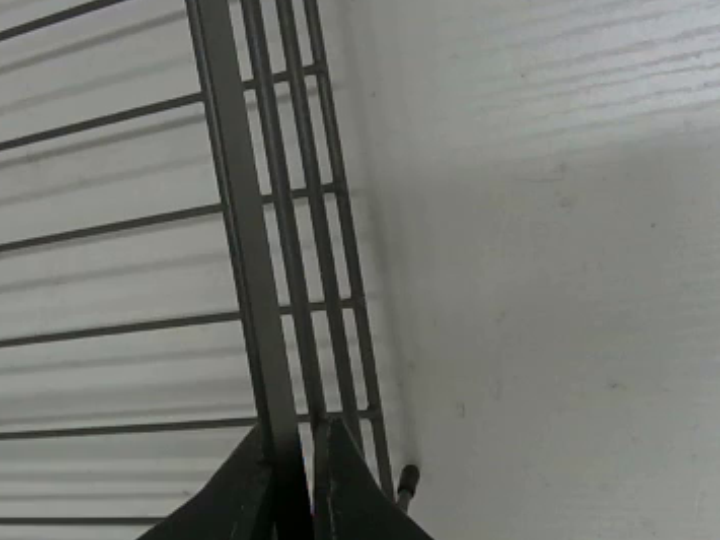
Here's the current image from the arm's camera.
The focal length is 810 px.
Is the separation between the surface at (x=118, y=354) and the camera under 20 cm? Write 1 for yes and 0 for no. 0
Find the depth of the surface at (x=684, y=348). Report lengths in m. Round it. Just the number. 0.20
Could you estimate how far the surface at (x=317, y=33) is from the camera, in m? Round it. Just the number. 0.22
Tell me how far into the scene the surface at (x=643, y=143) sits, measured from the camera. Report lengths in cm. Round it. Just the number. 20
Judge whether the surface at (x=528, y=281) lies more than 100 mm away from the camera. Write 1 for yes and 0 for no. 1
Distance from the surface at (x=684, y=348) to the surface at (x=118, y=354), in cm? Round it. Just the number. 17
